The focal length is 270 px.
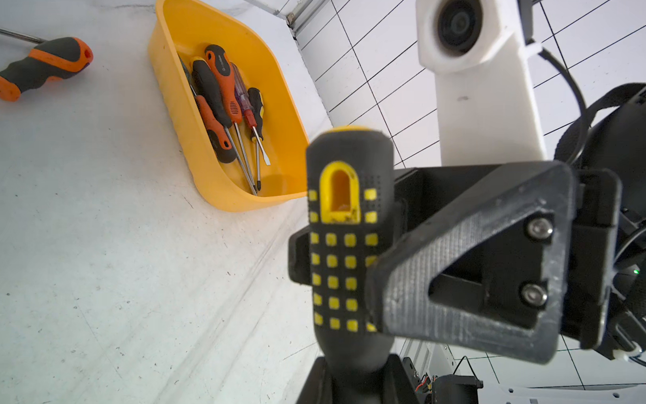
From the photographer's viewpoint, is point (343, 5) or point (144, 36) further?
point (343, 5)

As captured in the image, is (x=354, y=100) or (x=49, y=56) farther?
(x=354, y=100)

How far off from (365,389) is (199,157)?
0.913 feet

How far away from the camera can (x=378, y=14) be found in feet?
1.934

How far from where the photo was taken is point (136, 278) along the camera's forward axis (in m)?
0.250

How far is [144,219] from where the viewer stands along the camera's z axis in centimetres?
27.2

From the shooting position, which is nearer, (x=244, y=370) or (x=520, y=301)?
(x=520, y=301)

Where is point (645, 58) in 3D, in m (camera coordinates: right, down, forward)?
(0.527, -0.221, 0.393)

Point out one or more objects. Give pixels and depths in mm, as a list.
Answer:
- orange-and-black screwdriver (37, 67): 242 mm
- black-and-yellow screwdriver (345, 244): 65 mm
- storage box (209, 21): 355 mm

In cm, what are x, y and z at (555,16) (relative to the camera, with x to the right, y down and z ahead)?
(41.6, -31.2, 44.9)

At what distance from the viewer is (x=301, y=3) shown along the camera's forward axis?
2.148 feet

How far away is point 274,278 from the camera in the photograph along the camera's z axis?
0.356m

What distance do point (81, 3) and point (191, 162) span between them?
178 millimetres

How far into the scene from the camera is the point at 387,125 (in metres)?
0.618

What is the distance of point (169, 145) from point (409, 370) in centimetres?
51.9

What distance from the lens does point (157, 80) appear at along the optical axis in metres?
0.332

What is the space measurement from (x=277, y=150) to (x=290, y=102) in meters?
0.068

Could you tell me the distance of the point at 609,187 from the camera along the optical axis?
0.085 m
